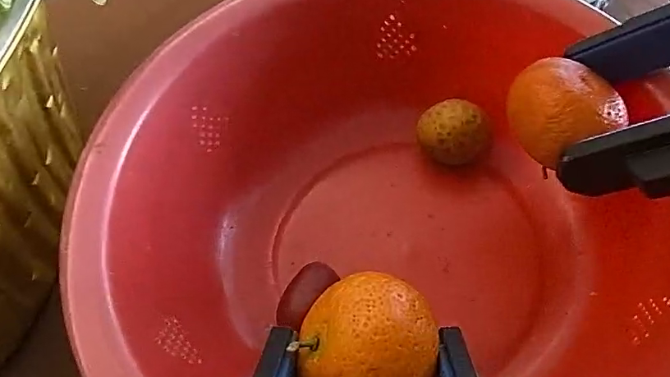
Width across the small brown fruit at x=454, y=131, please. Report lengths in centimetres. Tell me briefly.
Around 2.8 cm across.
Find the depth of the small brown fruit at x=454, y=131. Report lengths in centimetres. Answer in a sentence.
I'd say 18.0 cm.
distance camera the red bowl at x=258, y=149
Report lengths in centimetres. Tell me briefly.
Somewhere near 18.4 cm.
